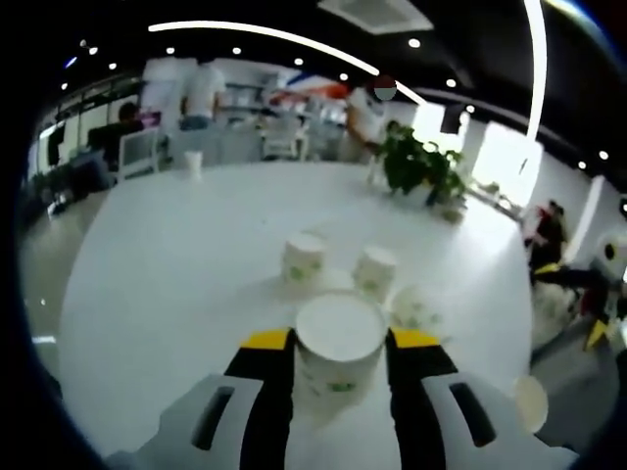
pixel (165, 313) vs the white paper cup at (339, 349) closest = the white paper cup at (339, 349)
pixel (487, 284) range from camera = 41.2cm
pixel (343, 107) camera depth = 473.3cm
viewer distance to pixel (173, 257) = 28.1cm
